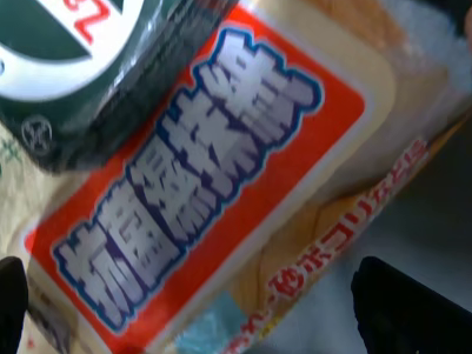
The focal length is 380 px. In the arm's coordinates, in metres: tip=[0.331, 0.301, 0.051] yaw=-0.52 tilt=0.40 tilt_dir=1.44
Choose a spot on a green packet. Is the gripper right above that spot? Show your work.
Green packet: at (67, 19)
Spot straight below the gripper: (182, 280)
Gap right in the image ~ -0.020 m
Gap up in the image ~ 0.060 m
Image right, in the arm's axes = (cos(yaw), sin(yaw)) = (cos(-0.52), sin(-0.52)) = (0.868, -0.497)
Image up, in the arm's axes = (-sin(yaw), cos(yaw)) = (0.497, 0.868)
Move = gap right * image right + gap up * image up = -0.020 * (0.868, -0.497) + 0.060 * (0.497, 0.868) = (0.012, 0.062) m
New position = tip + move = (0.331, 0.301) + (0.012, 0.062) = (0.343, 0.363) m
Distance to move = sqrt(0.012**2 + 0.062**2) = 0.063 m
Lined up (within 0.02 m)? 0.063 >= 0.02, so no
